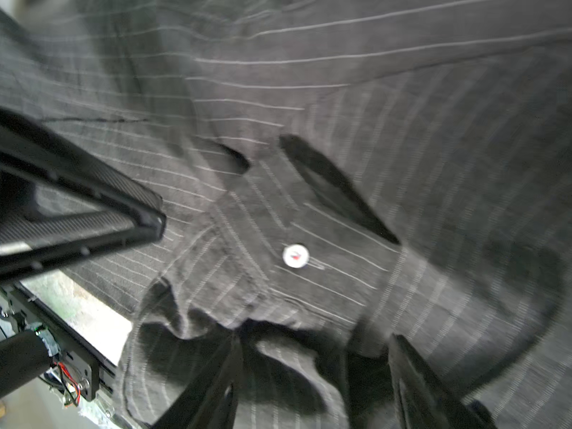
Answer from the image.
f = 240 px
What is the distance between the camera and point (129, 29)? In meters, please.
0.195 meters
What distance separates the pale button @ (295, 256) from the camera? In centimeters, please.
13.2 centimeters
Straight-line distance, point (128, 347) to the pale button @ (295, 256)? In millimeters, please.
111 millimeters
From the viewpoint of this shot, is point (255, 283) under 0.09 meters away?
No
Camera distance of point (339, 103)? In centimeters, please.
13.6 centimeters
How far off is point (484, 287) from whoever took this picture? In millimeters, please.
118 millimeters
